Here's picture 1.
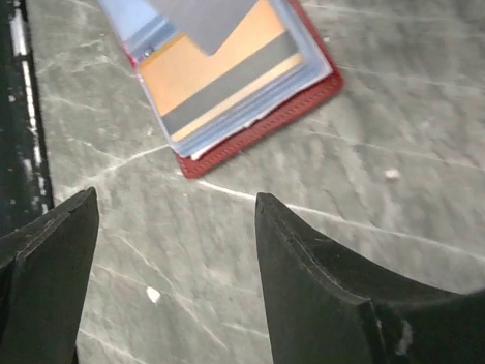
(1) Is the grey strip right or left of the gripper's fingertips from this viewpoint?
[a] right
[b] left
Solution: [a] right
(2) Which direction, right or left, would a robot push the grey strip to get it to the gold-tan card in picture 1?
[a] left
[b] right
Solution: [a] left
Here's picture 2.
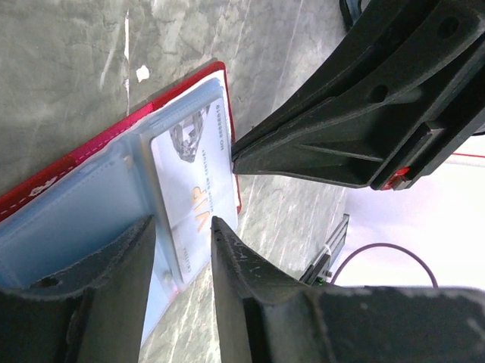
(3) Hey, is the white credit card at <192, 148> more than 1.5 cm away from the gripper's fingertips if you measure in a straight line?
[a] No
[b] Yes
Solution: [b] Yes
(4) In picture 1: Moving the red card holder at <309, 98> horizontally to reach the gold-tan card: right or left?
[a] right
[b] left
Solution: [b] left
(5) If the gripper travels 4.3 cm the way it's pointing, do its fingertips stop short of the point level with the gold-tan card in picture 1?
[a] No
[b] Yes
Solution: [b] Yes
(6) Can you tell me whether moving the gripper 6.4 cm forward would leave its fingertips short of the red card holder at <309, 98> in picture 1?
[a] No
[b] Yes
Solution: [b] Yes
